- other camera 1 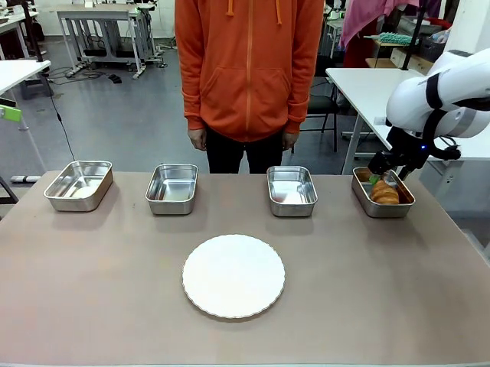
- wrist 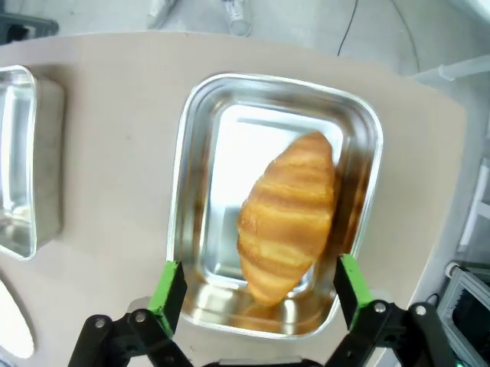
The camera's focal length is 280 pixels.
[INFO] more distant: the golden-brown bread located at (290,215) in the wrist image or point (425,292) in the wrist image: point (425,292) in the wrist image
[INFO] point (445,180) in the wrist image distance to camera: 0.212 m
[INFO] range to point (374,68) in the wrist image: 0.197 m
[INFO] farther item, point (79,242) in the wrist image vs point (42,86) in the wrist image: point (79,242) in the wrist image
